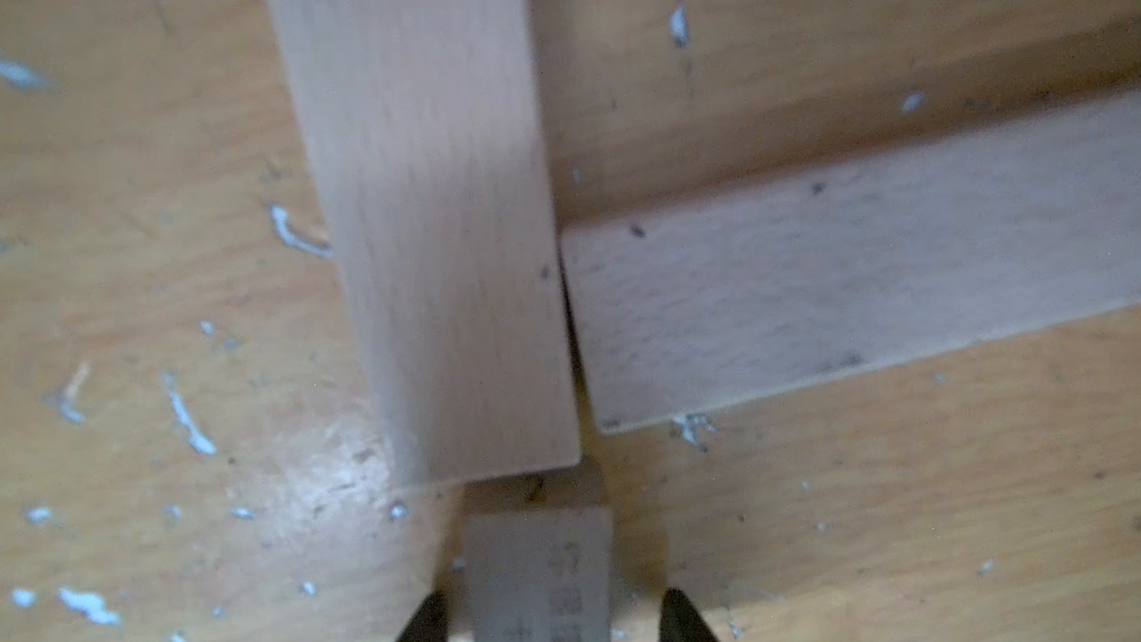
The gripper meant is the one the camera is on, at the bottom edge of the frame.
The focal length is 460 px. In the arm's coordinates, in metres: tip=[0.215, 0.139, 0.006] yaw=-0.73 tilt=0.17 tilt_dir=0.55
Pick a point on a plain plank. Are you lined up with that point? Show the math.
Plain plank: at (827, 273)
Where the gripper would land: (541, 619)
Gap right in the picture ≈ 0.038 m
Gap up in the picture ≈ 0.067 m
Picture right, in the arm's axes = (cos(yaw), sin(yaw)) = (cos(-0.73), sin(-0.73)) = (0.745, -0.667)
Picture up, in the arm's axes = (-sin(yaw), cos(yaw)) = (0.667, 0.745)
Move = gap right × picture right + gap up × picture up = 0.038 × (0.745, -0.667) + 0.067 × (0.667, 0.745) = (0.073, 0.025) m
Target = tip + move = (0.215, 0.139) + (0.073, 0.025) = (0.288, 0.164) m
Distance to move = √(0.073² + 0.025²) = 0.077 m
Lined up (within 0.02 m)? 0.077 ≥ 0.02, so no
